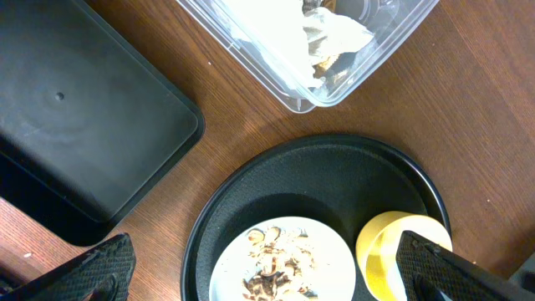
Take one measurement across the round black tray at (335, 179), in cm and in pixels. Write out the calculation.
True span: about 30.6 cm
Opposite edges: (189, 237), (423, 171)
Apparent span = sqrt((423 - 189)^2 + (237 - 171)^2) = 243 px
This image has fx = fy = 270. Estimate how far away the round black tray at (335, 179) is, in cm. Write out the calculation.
Distance = focal length * true span / apparent span = 270 * 30.6 / 243 = 34.0 cm
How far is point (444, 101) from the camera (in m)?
0.366
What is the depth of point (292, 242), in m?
0.338
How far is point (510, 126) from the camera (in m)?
0.392
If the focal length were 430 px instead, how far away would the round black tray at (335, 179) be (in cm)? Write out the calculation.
Distance = focal length * true span / apparent span = 430 * 30.6 / 243 = 54.1 cm
